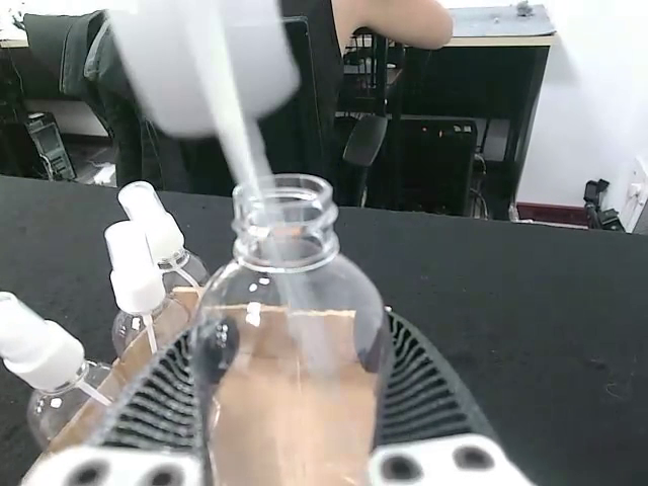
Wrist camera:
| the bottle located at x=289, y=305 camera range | 10.0 centimetres. |
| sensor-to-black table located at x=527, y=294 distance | 35.3 centimetres. |
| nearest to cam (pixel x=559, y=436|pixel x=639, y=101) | Pixel x=559, y=436. |
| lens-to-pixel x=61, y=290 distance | 39.1 centimetres. |
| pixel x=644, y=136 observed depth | 138.0 centimetres. |
